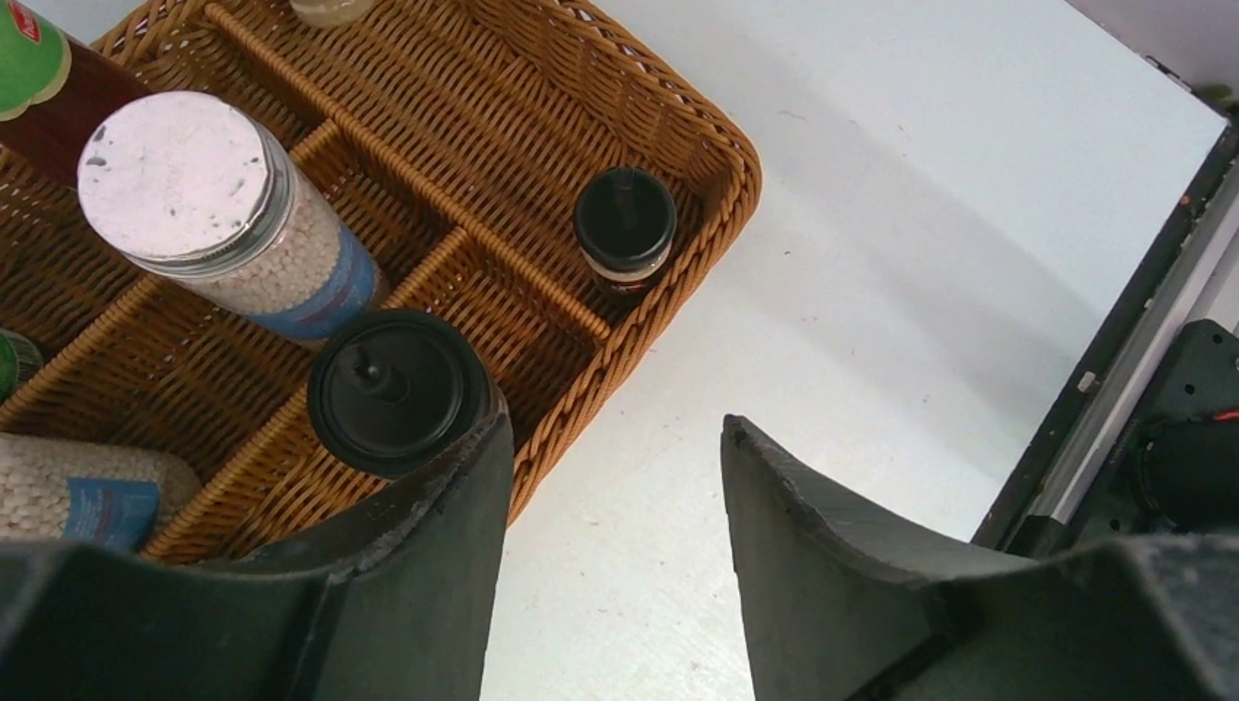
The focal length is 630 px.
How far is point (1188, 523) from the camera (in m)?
0.343
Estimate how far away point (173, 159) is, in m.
0.191
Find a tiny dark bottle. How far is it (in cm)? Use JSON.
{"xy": [626, 227], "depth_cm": 24.7}
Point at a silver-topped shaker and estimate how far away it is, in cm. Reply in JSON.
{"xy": [183, 175], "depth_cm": 19.1}
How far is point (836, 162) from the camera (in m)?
0.392
